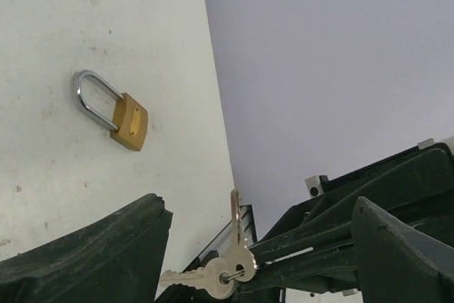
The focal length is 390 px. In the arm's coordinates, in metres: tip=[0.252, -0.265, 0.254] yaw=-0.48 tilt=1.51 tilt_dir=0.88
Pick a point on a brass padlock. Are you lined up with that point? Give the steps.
Brass padlock: at (128, 121)
Where the gripper would land if lowered straight down: left of the picture
Error right in the picture ≈ 0.187 m
Error up in the picture ≈ 0.187 m
Picture right, in the arm's axes = (cos(yaw), sin(yaw)) = (cos(-0.48), sin(-0.48)) = (0.887, -0.462)
Picture up, in the arm's axes = (-sin(yaw), cos(yaw)) = (0.462, 0.887)
Move = error right × picture right + error up × picture up = 0.187 × (0.887, -0.462) + 0.187 × (0.462, 0.887) = (0.252, 0.079) m
Goal = tip + move = (0.252, -0.265) + (0.252, 0.079) = (0.504, -0.186) m
Distance to move = √(0.252² + 0.079²) = 0.264 m
Lined up (within 0.02 m)? 0.264 ≥ 0.02, so no
